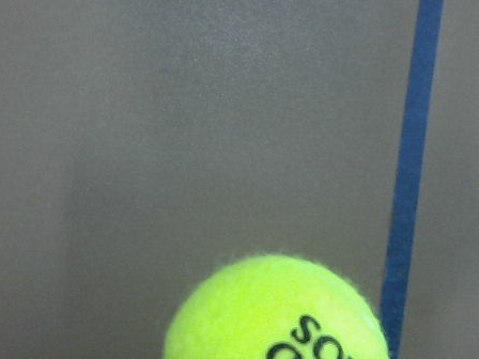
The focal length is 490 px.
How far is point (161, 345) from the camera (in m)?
0.18
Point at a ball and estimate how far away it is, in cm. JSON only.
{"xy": [276, 338], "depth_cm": 12.7}
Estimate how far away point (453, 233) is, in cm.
19.6
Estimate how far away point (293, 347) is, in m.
0.13
